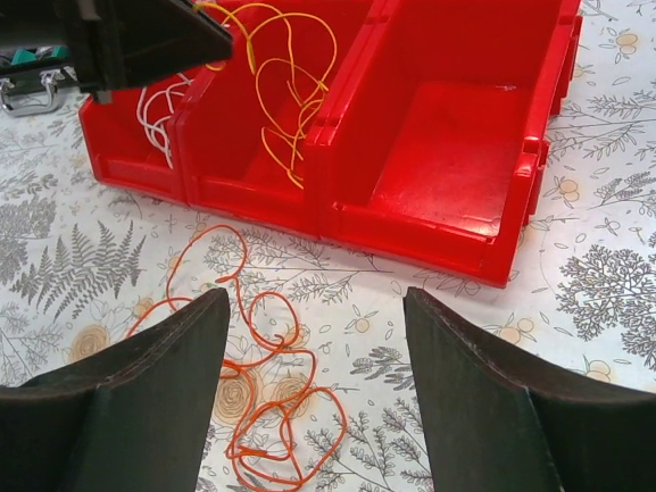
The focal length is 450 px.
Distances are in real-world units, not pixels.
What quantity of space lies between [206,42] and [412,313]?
0.234 m

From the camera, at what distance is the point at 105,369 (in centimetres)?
8.0

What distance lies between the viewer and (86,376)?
0.249 ft

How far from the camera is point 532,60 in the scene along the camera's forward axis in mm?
304

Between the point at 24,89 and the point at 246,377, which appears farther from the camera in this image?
the point at 24,89

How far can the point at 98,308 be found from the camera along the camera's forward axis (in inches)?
14.81

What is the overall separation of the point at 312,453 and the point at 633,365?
184 mm

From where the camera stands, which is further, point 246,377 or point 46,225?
point 46,225

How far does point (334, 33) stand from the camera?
0.351 metres

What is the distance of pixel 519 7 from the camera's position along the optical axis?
277 mm

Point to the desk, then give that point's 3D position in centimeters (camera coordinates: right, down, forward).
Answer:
[638, 249], at (17.9, 0.2, 25.8)

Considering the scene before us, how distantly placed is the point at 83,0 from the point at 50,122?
0.400 metres

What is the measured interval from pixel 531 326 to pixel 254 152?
10.15 inches

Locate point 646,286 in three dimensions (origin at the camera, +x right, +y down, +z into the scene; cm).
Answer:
(17.7, 2.3, 24.8)

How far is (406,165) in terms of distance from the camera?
0.334 m

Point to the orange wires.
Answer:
(257, 385)

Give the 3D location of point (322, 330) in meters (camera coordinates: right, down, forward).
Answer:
(-0.004, 0.057, 0.301)

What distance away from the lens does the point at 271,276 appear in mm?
333

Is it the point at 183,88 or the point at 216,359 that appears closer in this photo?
the point at 216,359
